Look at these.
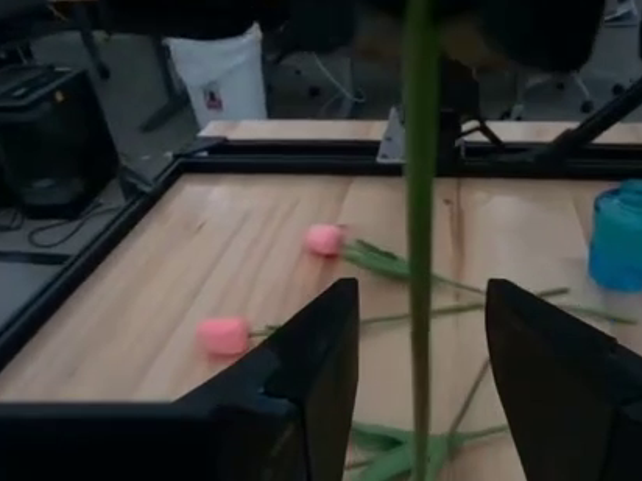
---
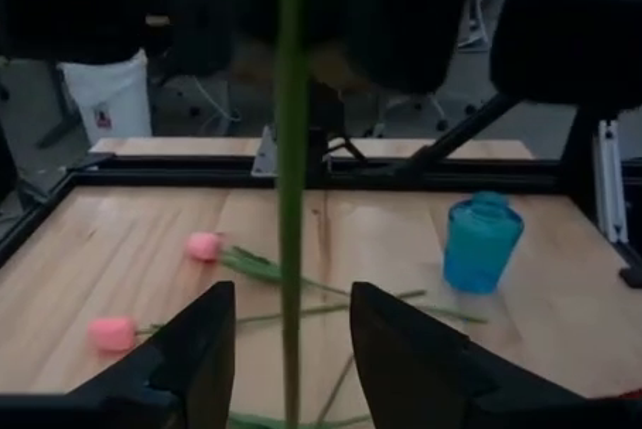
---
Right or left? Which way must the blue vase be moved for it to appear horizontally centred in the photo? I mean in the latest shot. left
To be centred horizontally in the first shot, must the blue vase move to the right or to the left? left
